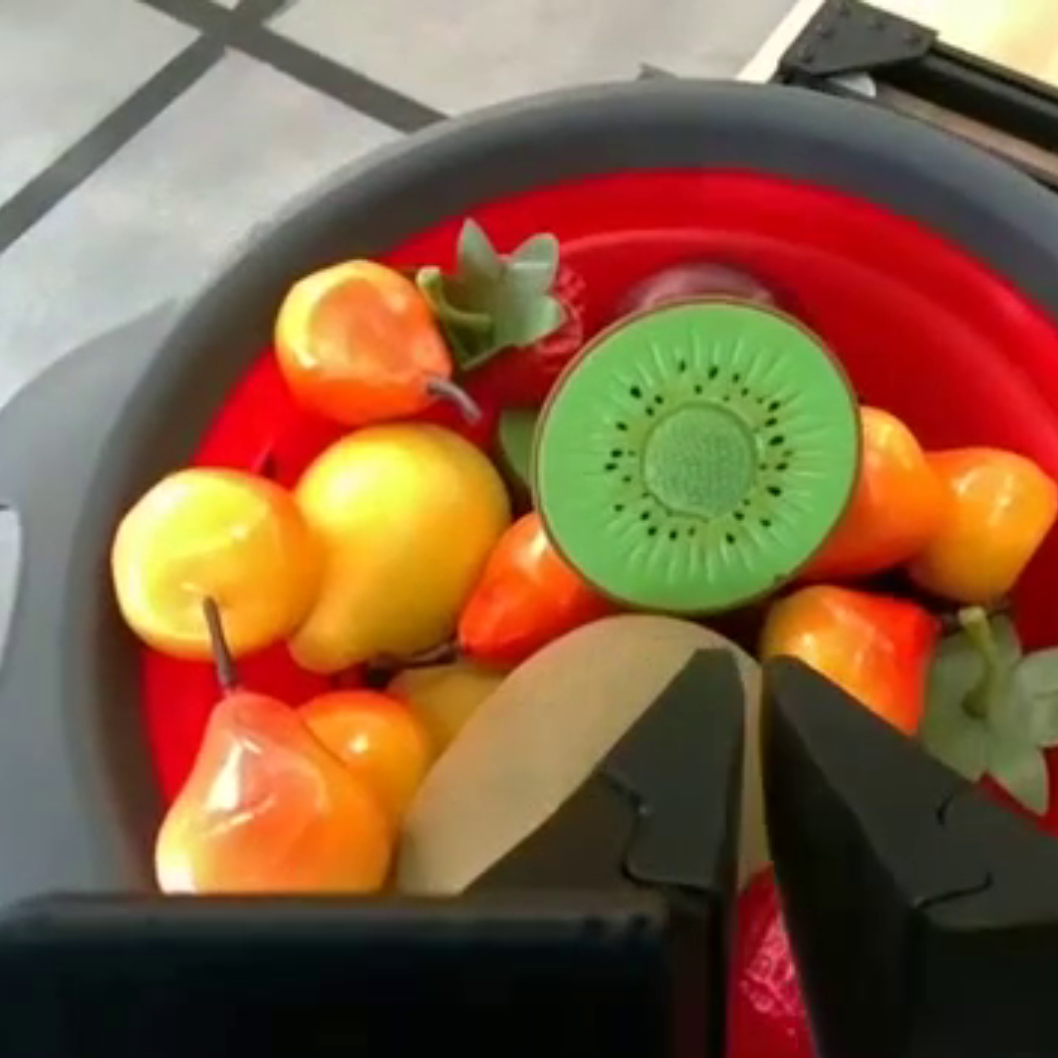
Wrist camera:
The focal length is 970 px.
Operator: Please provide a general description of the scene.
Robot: A round container with a red interior and a grey rim holds an assortment of artificial-looking fruit, including a halved kiwi and several yellow and orange pieces. The black jaws of a gripper extend over the container from the bottom of the view. A pale surface with dark lines is visible outside the container.
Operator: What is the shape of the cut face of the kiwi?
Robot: The cut face of the kiwi is round.
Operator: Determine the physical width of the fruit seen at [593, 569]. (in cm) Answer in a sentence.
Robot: A gripper closing on the fruit seen at [593, 569] needs an opening of about 5.1 cm.
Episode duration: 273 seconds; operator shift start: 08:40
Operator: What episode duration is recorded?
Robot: The recorded episode duration is 273 seconds.
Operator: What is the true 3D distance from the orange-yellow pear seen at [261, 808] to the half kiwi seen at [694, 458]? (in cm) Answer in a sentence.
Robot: From the orange-yellow pear seen at [261, 808] to the half kiwi seen at [694, 458] it is 7.8 cm.
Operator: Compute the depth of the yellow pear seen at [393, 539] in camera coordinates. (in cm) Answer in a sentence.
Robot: The yellow pear seen at [393, 539] appears at a camera distance of 17.1 cm.
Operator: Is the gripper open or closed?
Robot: The gripper's jaws are nearly closed, with only a narrow gap between their tips.
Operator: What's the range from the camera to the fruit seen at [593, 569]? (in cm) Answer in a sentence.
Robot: The fruit seen at [593, 569] has a depth from the camera of 15.1 cm.
